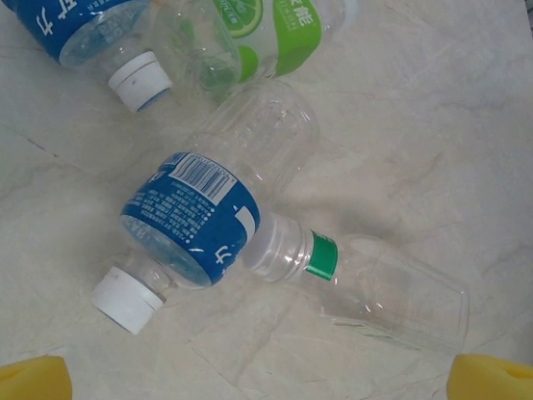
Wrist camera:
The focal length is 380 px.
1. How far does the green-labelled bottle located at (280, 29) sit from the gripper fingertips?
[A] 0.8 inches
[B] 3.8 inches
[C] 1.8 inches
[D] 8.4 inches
[D]
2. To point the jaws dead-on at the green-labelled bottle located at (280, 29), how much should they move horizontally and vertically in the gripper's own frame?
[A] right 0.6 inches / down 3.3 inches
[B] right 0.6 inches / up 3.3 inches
[B]
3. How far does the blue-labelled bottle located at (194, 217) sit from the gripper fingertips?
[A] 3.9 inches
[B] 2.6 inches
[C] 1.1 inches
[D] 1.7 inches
[A]
